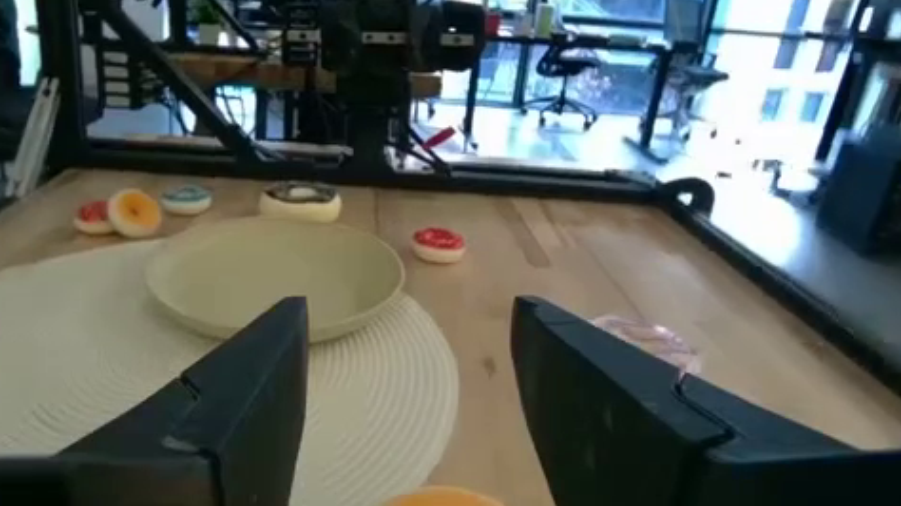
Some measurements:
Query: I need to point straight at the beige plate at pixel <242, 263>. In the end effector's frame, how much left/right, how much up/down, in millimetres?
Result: 114 millimetres left, then 154 millimetres down.
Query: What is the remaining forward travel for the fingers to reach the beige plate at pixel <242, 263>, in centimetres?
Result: About 38.3 centimetres.
